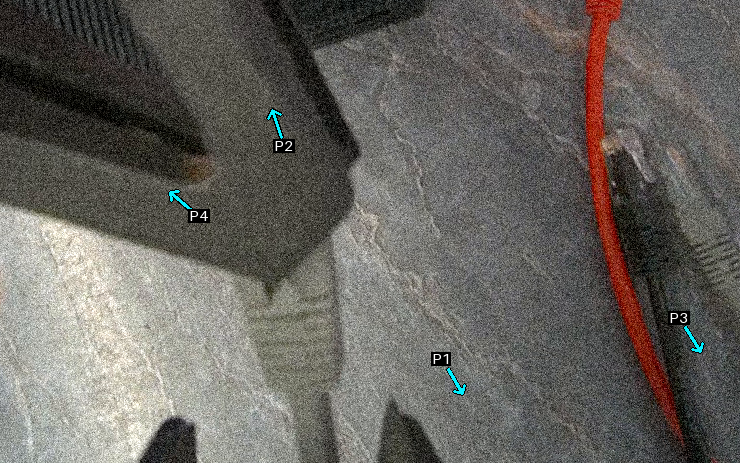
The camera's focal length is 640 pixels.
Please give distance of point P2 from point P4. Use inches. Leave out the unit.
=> 0.6
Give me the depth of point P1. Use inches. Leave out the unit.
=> 9.0
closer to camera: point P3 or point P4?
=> point P4
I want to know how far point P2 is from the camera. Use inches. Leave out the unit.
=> 2.5
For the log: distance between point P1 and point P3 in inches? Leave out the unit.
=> 3.0
